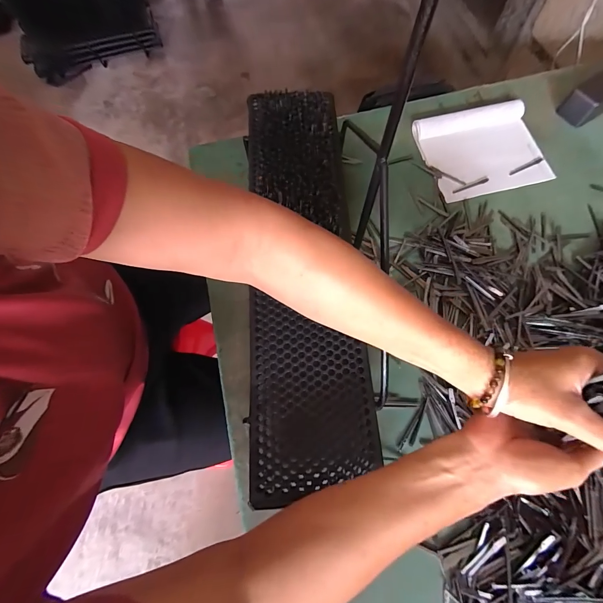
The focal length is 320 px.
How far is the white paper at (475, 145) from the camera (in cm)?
55.2
